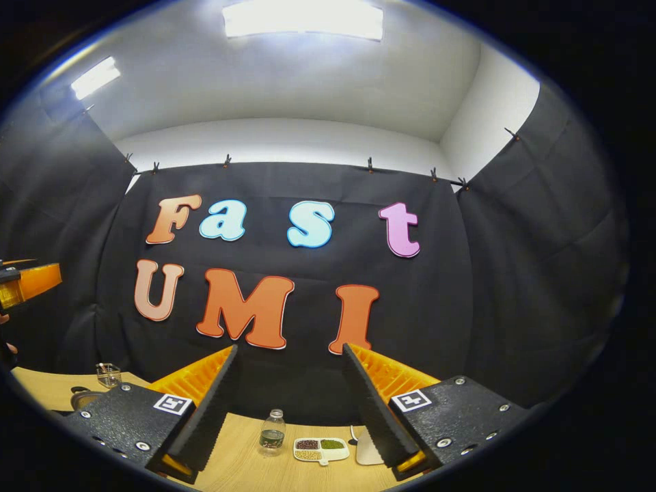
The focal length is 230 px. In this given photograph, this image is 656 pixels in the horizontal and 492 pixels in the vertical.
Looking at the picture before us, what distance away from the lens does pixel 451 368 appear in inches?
25.38

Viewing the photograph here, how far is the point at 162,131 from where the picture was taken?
5.346 feet

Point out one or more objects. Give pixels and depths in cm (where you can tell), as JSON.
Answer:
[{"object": "black cloth back wall", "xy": [287, 328], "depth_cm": 67.4}, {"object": "light wooden table", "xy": [253, 471]}, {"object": "small clear plastic bottle", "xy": [272, 432]}, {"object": "pot", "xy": [81, 396]}, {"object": "small clear glass jar", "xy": [108, 374]}]

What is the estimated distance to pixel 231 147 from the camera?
1602 mm

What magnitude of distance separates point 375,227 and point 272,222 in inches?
15.58

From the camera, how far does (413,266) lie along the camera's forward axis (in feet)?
2.647

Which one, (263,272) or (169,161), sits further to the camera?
(169,161)

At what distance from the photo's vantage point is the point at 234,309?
68.7 centimetres

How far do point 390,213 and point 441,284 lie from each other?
376mm

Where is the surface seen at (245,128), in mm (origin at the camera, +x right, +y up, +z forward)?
(-685, 1270, 1747)

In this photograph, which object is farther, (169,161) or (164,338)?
(169,161)

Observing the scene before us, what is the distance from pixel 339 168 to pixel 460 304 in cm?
84.0

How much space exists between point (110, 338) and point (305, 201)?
3.548 feet

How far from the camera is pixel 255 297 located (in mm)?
711

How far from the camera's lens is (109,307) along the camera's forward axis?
567 millimetres

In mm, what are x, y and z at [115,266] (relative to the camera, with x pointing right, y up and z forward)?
(-908, -73, 646)

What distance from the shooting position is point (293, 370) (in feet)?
2.022

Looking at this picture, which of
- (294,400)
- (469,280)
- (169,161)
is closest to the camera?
(294,400)
